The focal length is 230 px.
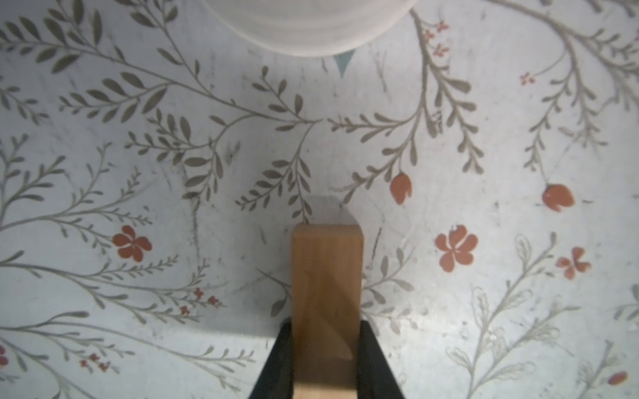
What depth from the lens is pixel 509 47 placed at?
75 millimetres

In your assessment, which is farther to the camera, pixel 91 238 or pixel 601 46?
pixel 91 238

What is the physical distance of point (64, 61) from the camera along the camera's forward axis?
0.083 m

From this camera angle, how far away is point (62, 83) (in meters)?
0.084

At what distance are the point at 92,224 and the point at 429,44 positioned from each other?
13.8 cm

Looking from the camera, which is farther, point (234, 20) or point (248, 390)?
point (248, 390)

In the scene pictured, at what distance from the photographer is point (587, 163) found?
0.080 metres

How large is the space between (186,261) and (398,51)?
0.347 feet

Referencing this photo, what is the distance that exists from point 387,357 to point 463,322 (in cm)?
3.4

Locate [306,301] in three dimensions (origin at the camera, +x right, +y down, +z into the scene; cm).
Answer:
(-0.4, 3.3, 8.0)

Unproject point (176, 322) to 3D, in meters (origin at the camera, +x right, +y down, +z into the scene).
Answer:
(-0.060, 0.049, 0.100)

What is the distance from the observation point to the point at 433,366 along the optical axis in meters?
0.098

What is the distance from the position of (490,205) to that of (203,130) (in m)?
0.106

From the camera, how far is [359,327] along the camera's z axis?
0.270 feet

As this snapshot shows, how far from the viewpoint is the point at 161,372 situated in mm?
105

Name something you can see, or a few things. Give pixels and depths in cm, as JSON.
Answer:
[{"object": "single tan block", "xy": [327, 282], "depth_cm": 7.9}]

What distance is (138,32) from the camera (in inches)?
3.14
